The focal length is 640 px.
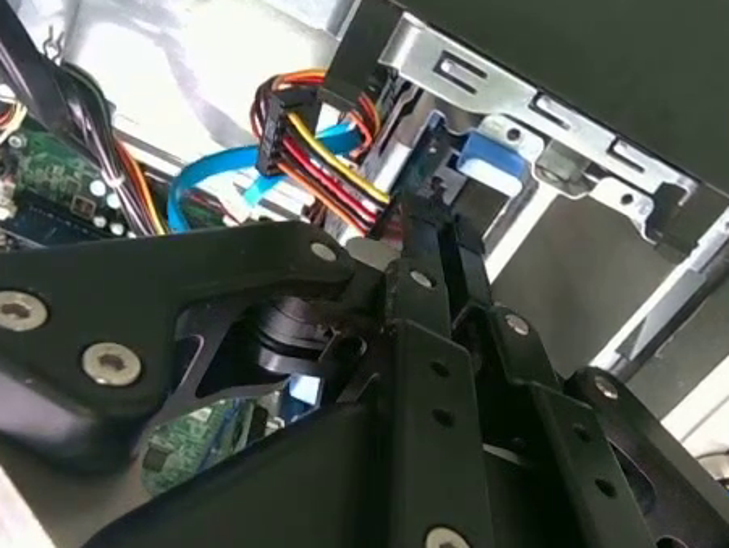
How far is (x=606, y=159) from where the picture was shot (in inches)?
5.96

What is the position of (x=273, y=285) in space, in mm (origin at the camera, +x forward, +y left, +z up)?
(99, 14, -2)

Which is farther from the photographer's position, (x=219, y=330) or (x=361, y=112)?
(x=361, y=112)

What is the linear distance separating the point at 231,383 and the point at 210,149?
0.818 feet

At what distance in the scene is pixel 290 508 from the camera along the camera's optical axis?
0.069m

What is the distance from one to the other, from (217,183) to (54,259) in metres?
0.197

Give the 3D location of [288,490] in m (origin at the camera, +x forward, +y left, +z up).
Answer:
(0.071, 0.008, -0.024)

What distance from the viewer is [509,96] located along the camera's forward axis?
0.470 feet

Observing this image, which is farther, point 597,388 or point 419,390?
point 597,388

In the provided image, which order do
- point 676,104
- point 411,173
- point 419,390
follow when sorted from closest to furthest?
point 419,390 → point 676,104 → point 411,173

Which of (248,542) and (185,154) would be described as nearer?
(248,542)

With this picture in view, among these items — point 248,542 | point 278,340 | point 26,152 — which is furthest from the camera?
point 26,152

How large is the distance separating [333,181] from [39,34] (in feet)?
0.516

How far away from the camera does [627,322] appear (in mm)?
177

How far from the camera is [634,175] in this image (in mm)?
153

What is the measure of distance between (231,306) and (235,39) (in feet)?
0.793

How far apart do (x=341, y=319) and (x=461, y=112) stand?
0.079 m

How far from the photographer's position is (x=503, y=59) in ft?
0.441

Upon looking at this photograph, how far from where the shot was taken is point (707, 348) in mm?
170

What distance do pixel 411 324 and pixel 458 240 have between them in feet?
0.178

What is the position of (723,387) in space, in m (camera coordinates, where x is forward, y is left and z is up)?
(0.400, -0.230, -0.072)

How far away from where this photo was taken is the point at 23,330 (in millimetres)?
69

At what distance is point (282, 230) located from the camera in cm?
11.0
